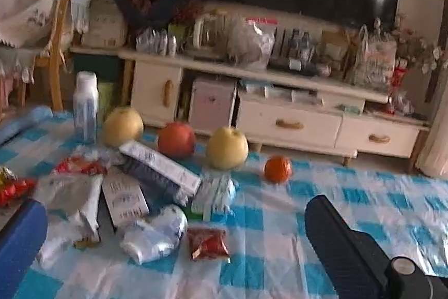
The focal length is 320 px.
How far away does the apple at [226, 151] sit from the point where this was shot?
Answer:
56.4 centimetres
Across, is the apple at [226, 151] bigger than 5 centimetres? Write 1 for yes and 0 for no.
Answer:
1
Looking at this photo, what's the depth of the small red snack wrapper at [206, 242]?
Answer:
36.1 centimetres
